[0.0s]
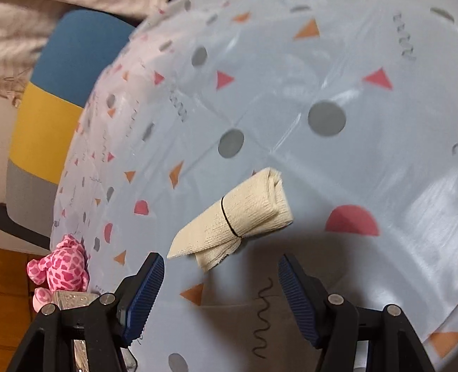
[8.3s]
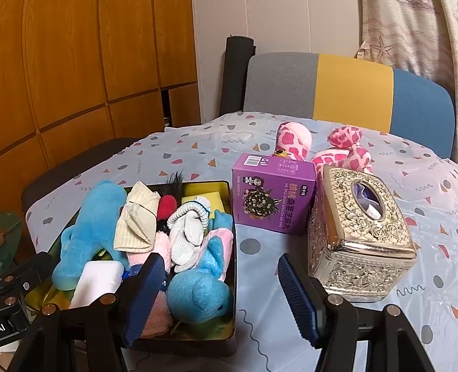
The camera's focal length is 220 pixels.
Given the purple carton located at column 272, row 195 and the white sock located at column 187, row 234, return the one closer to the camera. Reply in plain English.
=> The white sock is closer.
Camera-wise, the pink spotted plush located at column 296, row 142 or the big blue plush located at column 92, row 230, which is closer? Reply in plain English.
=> The big blue plush, I think.
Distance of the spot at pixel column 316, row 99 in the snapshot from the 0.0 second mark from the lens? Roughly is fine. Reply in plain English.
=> Roughly 16 centimeters from the viewpoint.
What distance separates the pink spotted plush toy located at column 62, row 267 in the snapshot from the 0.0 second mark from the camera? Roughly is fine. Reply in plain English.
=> The pink spotted plush toy located at column 62, row 267 in the snapshot from the 0.0 second mark sits about 30 centimeters away.
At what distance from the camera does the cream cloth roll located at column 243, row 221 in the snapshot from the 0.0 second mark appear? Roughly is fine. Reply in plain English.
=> That's 14 centimeters.
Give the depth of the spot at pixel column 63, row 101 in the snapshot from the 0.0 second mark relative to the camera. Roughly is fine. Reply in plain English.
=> Its depth is about 61 centimeters.
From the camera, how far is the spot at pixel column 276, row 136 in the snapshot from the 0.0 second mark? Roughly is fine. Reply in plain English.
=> About 17 centimeters.
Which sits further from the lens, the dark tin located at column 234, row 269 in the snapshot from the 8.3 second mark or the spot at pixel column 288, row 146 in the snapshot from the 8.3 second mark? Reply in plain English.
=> The spot at pixel column 288, row 146 in the snapshot from the 8.3 second mark sits farther back.
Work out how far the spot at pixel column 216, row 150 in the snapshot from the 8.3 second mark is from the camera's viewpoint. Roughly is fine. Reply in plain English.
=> Its depth is about 62 centimeters.
